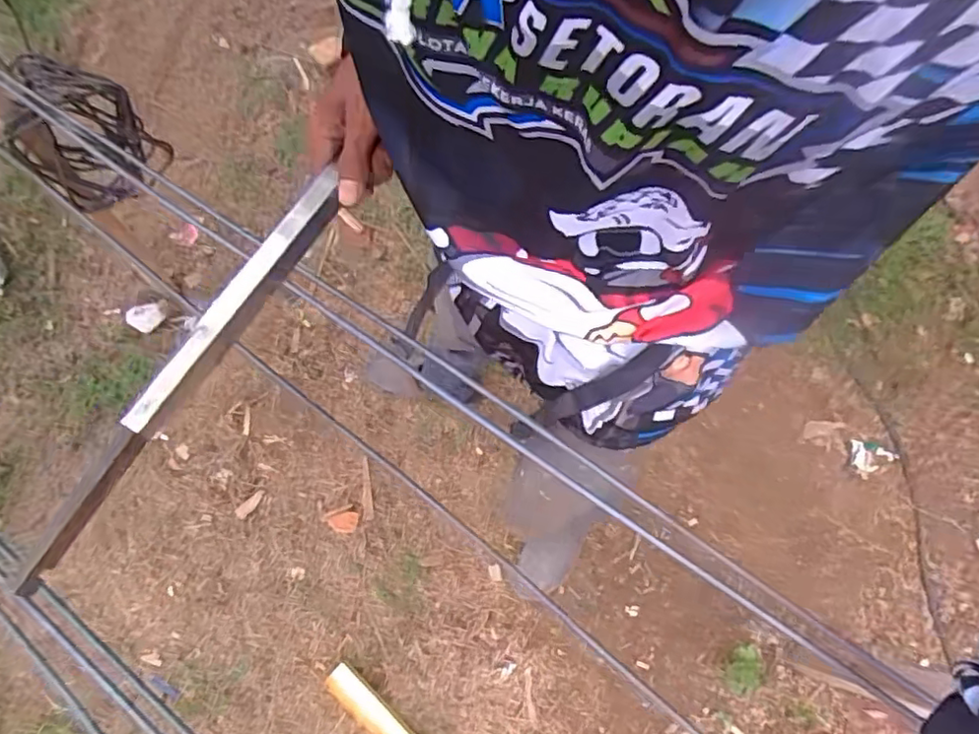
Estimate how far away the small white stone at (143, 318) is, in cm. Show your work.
Endpoints: (124, 318), (166, 318)
Real span: about 10.4 cm
Apparent span = 166 - 124 = 42 px
Focal length: about 600 px
Depth = focal length * real span / apparent span = 600 * 10.4 / 42 = 148.6 cm
